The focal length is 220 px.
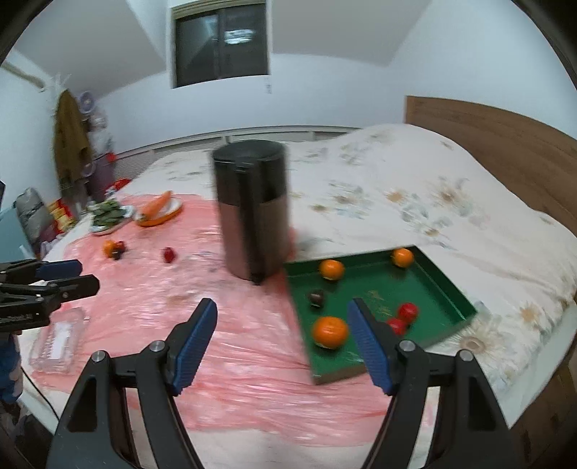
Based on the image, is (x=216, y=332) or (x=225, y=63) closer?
(x=216, y=332)

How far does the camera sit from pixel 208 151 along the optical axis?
1.382 m

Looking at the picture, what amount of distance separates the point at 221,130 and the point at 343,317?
2.038 metres

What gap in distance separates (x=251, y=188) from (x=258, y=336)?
0.198 m

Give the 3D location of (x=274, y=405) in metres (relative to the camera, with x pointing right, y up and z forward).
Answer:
(-0.008, -0.182, 0.198)

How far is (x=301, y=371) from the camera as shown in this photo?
0.800 feet

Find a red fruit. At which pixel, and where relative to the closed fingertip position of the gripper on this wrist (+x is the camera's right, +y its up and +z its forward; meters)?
(169, 255), offset (-0.247, 0.007, 0.310)

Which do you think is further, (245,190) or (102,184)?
(102,184)

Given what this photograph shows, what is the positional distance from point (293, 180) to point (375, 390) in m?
0.750

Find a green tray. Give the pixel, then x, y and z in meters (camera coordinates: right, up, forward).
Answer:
[450, 288], at (0.315, -0.088, 0.320)

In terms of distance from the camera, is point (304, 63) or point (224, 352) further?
point (304, 63)

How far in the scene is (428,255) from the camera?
431 mm

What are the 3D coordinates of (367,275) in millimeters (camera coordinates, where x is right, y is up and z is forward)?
(163, -65, 400)

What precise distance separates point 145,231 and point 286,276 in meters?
0.440

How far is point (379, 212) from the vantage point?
0.603 meters

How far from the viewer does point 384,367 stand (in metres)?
0.065

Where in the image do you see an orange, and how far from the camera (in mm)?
[109, 248], 450 mm

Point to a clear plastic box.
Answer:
(59, 339)

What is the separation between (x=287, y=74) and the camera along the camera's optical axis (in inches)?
62.43

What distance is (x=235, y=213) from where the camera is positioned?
348 millimetres

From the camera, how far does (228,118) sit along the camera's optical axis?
5.891ft
